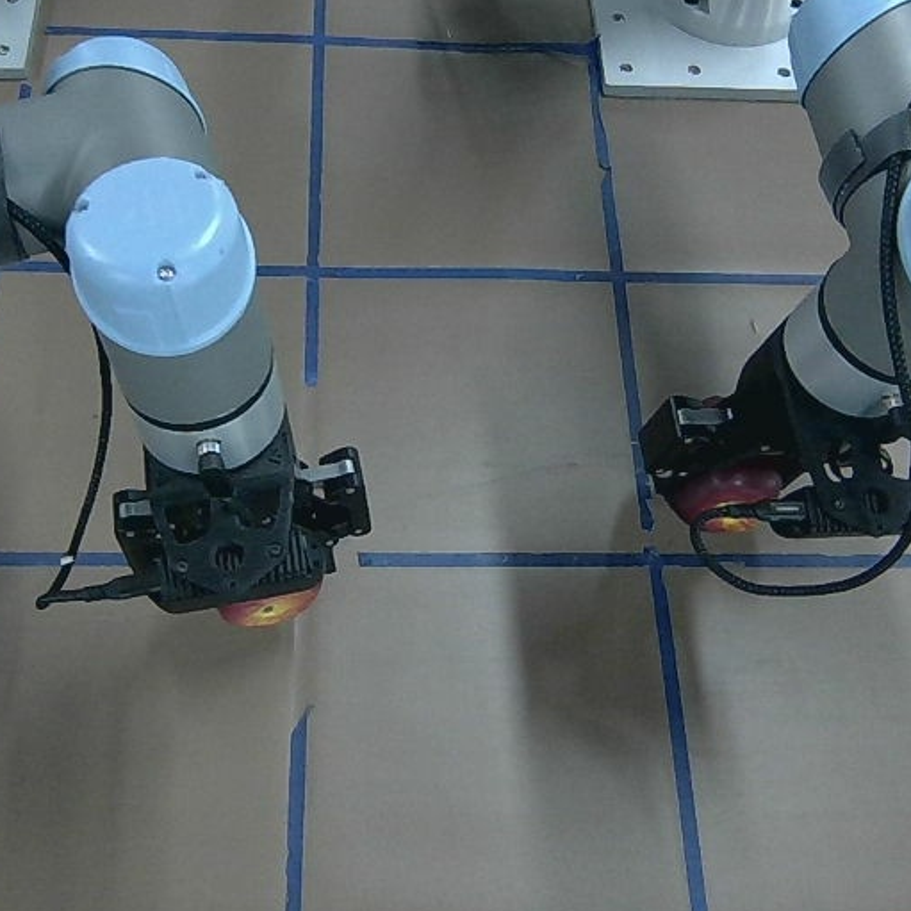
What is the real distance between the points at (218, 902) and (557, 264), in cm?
52.6
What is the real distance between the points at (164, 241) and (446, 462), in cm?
42.2
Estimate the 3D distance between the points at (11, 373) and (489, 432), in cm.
35.4
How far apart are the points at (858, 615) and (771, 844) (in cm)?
17.2
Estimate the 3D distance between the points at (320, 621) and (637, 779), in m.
0.23
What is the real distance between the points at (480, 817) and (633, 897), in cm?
10.3
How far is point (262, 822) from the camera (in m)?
0.77
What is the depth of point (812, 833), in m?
0.78
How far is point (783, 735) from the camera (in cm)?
80.7
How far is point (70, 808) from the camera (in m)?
0.77
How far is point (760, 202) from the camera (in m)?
1.03
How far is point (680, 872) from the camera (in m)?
0.77
